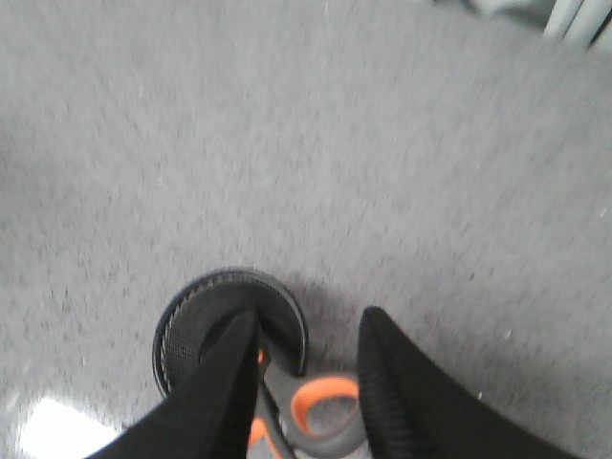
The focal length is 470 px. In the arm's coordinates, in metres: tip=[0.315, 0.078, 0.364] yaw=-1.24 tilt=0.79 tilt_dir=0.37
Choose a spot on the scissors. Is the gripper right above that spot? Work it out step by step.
Scissors: at (285, 396)
Where the gripper would land: (322, 391)
Offset right in the picture ≈ -0.018 m
Offset up in the picture ≈ -0.001 m
Picture right, in the arm's axes = (cos(yaw), sin(yaw)) = (cos(-1.24), sin(-1.24)) = (0.325, -0.946)
Picture up, in the arm's axes = (-sin(yaw), cos(yaw)) = (0.946, 0.325)
Move = offset right · picture right + offset up · picture up = -0.018 · (0.325, -0.946) + (-0.001) · (0.946, 0.325) = (-0.007, 0.017) m
New position = tip + move = (0.315, 0.078) + (-0.007, 0.017) = (0.308, 0.095) m
Distance to move = √((-0.007)² + 0.017²) = 0.018 m
Lined up (within 0.02 m)? 0.018 < 0.02, so yes
